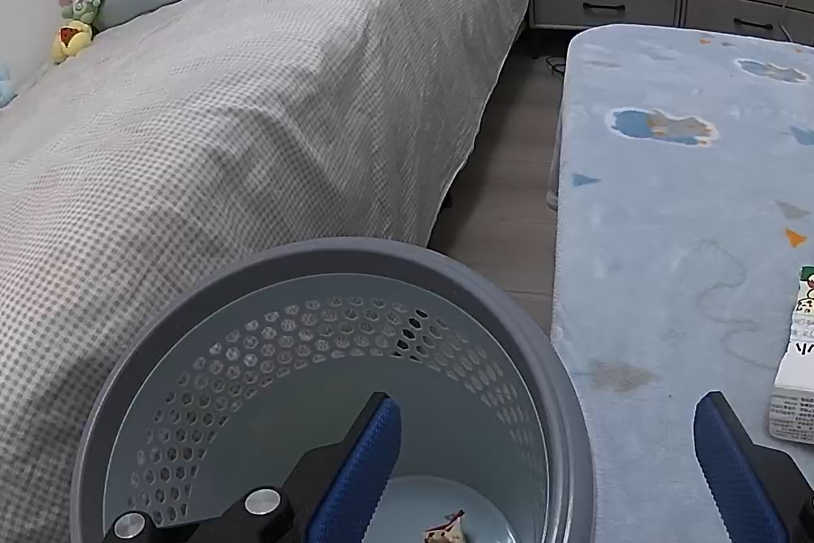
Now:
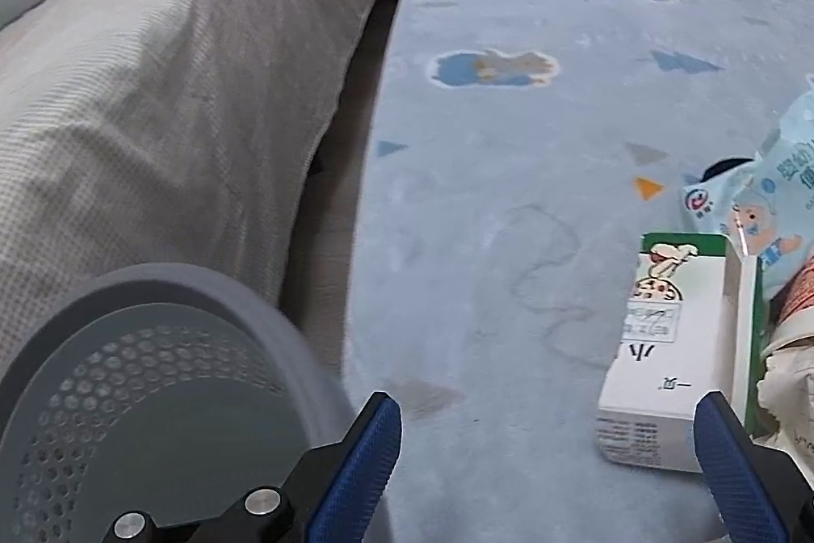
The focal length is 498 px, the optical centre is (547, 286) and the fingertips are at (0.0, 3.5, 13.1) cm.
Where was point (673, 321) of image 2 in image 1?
out of view
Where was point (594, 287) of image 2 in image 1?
[759, 308]
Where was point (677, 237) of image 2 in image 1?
out of view
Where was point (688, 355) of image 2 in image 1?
out of view
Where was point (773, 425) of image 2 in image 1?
out of view
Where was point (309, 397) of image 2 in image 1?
[542, 360]
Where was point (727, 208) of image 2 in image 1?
out of view
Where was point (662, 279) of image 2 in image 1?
out of view
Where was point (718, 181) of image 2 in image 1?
out of view
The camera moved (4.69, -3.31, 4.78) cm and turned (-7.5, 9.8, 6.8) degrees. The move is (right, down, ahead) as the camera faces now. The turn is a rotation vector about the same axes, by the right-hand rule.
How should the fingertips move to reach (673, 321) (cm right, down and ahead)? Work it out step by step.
Match in image 1: out of view, so can't triangulate
Depth by eye ≈ 16.9 cm
Right of the camera = (x - centre x) × depth / focal length = (673 - 547) × 16.9 / 498 = 4.3 cm
Down from the camera = (y - centre y) × depth / focal length = (321 - 286) × 16.9 / 498 = 1.2 cm
From the fingertips = (right, down, depth) - fingertips = (4.3, 1.2, 16.9) - (0.0, 3.5, 13.1) = (4.3, -2.3, 3.8) cm
Is that point where the fingertips would close? no
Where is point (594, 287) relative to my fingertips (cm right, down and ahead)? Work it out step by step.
Match in image 1: (759, 308)
Lens distortion: too large to triangulate
Depth by eye ≈ 21.3 cm
Right of the camera = (x - centre x) × depth / focal length = (594 - 547) × 21.3 / 498 = 2.0 cm
Down from the camera = (y - centre y) × depth / focal length = (287 - 286) × 21.3 / 498 = 0.0 cm
From the fingertips = (right, down, depth) - fingertips = (2.0, 0.0, 21.3) - (0.0, 3.5, 13.1) = (2.0, -3.5, 8.2) cm
Is that point where the fingertips would close? no
